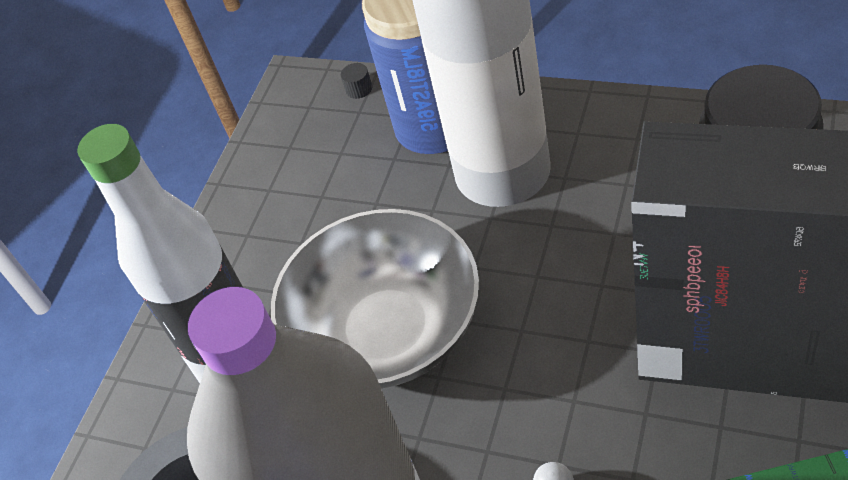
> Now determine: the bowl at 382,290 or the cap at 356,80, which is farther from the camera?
the cap
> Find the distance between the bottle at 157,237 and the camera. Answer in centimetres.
Depth: 63.5 centimeters.
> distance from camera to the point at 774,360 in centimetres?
Estimated at 64.9 centimeters.
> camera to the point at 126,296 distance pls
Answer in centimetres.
162.1 centimeters or so.
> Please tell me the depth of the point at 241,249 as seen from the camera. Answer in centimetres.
83.7 centimeters, roughly.
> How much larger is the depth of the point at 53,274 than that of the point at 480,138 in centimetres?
I'd say 91.7 centimeters.
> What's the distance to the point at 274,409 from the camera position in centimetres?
I'd estimate 41.9 centimeters.
